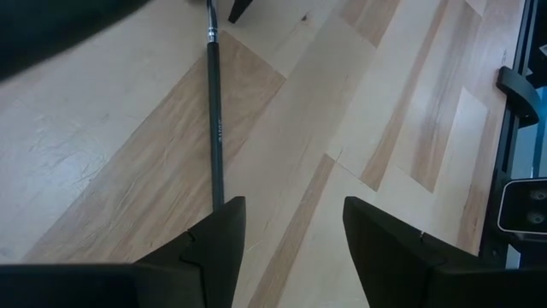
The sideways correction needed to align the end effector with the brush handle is 0.04 m left.
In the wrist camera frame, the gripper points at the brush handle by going up.
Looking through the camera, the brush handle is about 0.15 m away.
